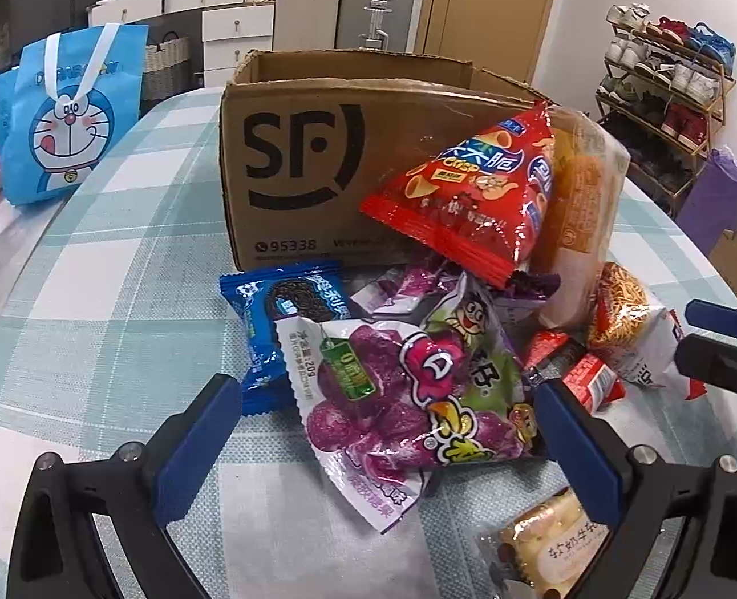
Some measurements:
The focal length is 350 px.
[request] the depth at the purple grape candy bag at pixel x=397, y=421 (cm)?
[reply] The depth is 13.3 cm.
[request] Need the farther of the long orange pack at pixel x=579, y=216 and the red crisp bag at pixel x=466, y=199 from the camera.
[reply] It would be the long orange pack.
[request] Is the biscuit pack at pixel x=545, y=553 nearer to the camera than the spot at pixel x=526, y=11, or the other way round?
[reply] The biscuit pack at pixel x=545, y=553, it seems.
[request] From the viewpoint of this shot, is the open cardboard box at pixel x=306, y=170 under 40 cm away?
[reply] Yes
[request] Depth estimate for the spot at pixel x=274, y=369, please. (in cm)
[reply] Approximately 14.8 cm.
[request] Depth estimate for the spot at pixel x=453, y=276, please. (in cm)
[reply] That's 15.1 cm.
